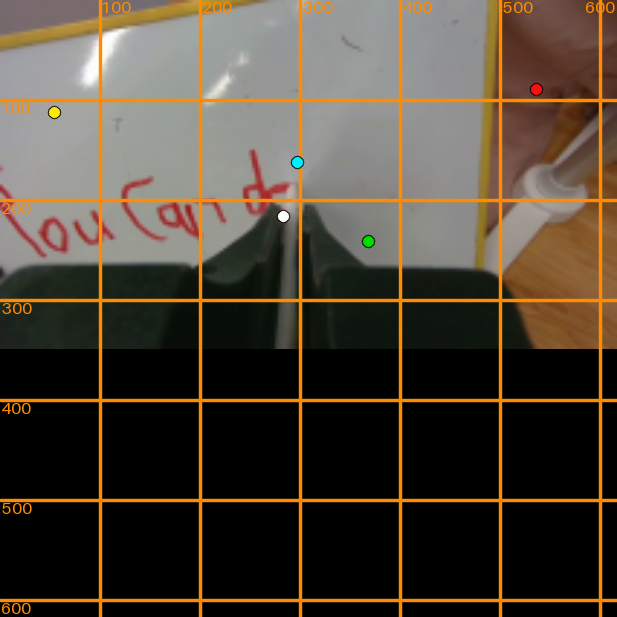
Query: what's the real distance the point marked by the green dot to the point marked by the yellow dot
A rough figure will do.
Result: 20 cm
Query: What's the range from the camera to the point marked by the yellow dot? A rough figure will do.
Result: 16 cm
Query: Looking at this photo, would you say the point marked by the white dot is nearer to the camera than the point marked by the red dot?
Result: yes
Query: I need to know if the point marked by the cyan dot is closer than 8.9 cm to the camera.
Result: no
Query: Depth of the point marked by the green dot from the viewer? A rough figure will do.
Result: 21 cm
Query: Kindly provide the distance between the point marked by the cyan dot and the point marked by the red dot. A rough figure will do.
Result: 29 cm
